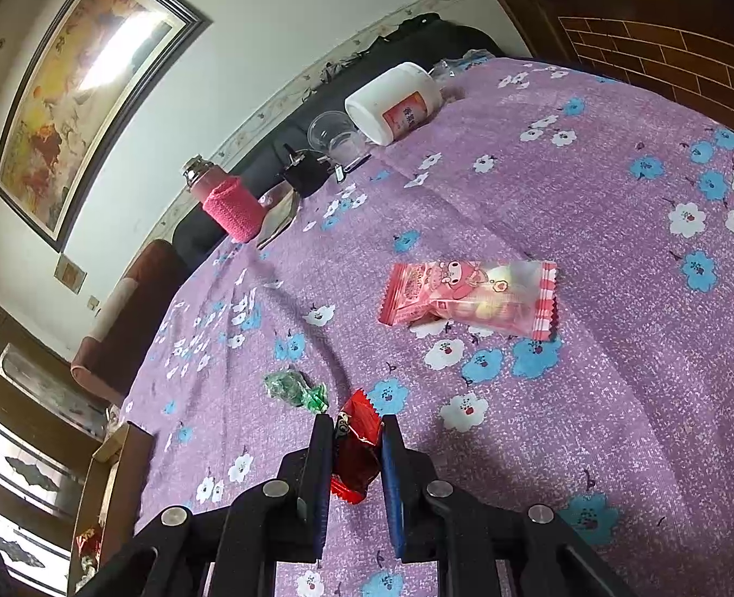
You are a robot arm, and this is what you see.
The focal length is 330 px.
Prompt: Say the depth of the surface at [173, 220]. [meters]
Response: 1.724 m

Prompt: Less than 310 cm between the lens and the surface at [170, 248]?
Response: yep

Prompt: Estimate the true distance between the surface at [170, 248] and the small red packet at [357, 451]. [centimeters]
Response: 207.4 cm

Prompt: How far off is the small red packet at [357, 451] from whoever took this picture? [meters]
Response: 0.108 m

